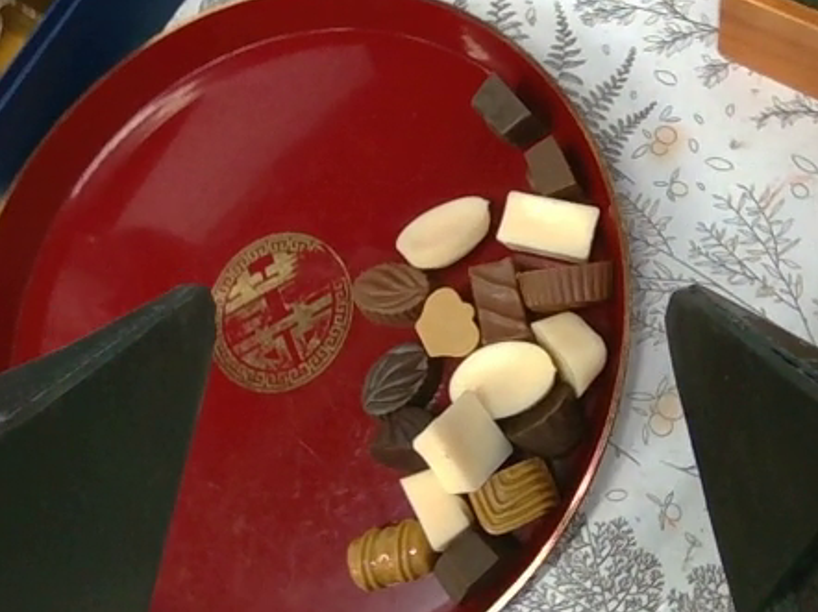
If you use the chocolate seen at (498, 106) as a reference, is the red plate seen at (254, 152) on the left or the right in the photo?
Left.

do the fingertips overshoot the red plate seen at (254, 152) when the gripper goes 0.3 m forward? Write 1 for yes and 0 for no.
1

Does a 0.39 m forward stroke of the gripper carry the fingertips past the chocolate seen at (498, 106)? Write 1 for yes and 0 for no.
1

